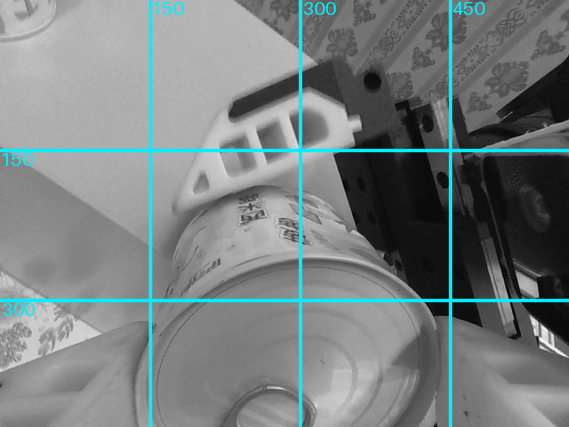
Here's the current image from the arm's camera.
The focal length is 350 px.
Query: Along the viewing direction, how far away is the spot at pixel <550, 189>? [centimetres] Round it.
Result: Looks like 7 centimeters.
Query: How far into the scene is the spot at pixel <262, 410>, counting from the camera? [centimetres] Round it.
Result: 9 centimeters or so.
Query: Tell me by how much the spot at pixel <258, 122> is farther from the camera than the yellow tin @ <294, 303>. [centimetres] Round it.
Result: About 2 centimeters further away.
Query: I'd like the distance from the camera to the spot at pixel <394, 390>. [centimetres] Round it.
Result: The spot at pixel <394, 390> sits about 9 centimeters away.
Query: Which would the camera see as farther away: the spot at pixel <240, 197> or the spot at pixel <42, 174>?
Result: Looks like the spot at pixel <42, 174>.
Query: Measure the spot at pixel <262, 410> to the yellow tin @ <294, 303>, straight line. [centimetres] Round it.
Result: roughly 3 centimeters
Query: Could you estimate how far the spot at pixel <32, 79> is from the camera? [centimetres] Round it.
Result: Looks like 18 centimeters.
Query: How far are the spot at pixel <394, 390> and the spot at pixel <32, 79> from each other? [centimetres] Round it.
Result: I get 22 centimeters.
